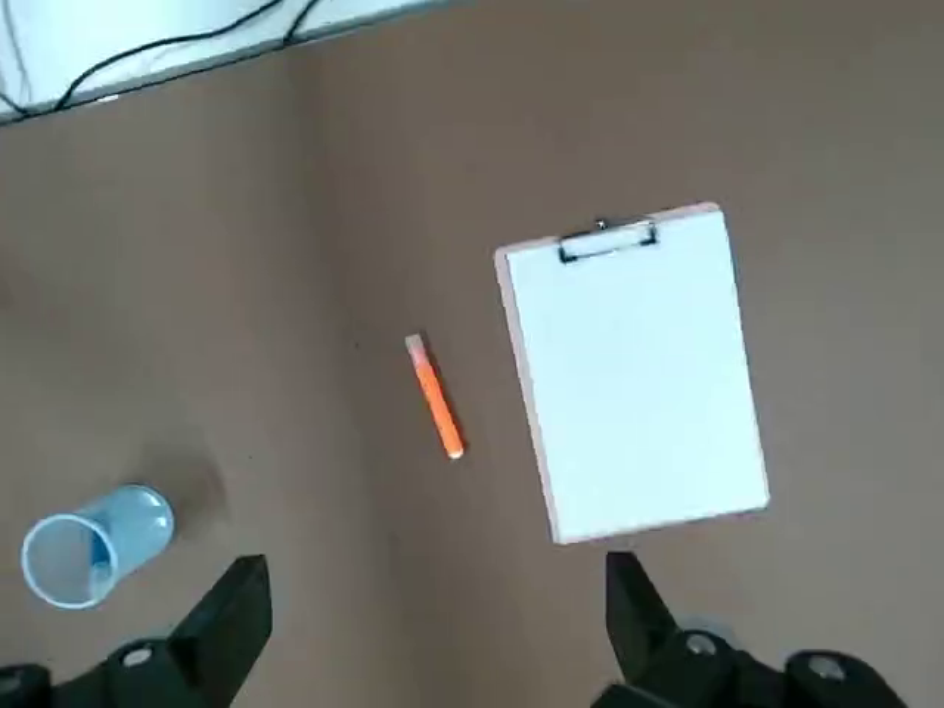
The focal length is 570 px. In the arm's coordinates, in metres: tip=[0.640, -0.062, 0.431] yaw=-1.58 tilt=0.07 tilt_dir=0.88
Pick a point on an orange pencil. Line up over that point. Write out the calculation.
Orange pencil: at (435, 396)
Going straight down, the gripper lands at: (490, 380)
Gap right in the picture ~ -0.056 m
Gap up in the picture ~ -0.015 m
Picture right, in the arm's axes = (cos(yaw), sin(yaw)) = (cos(-1.58), sin(-1.58)) = (-0.009, -1.000)
Picture up, in the arm's axes = (-sin(yaw), cos(yaw)) = (1.000, -0.009)
Move = gap right * picture right + gap up * picture up = -0.056 * (-0.009, -1.000) + (-0.015) * (1.000, -0.009) = (-0.014, 0.056) m
Target = tip + move = (0.640, -0.062) + (-0.014, 0.056) = (0.626, -0.006) m
Length of the move = sqrt((-0.014)**2 + 0.056**2) = 0.058 m
Lined up to begin with (within 0.02 m)? 0.058 >= 0.02, so no
